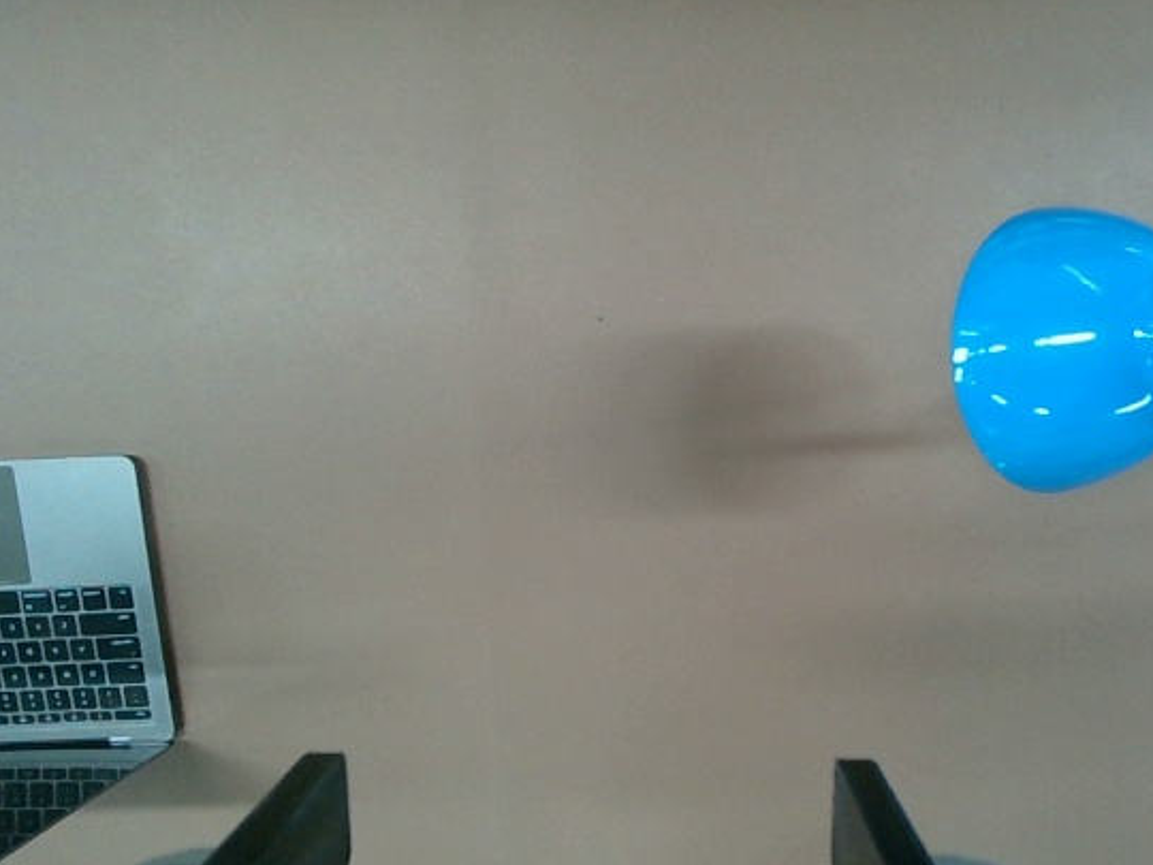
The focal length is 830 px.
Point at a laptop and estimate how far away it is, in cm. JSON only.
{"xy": [71, 690], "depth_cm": 59.1}
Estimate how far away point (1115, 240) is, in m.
0.31
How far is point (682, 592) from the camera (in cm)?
58.7
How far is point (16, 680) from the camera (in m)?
0.59
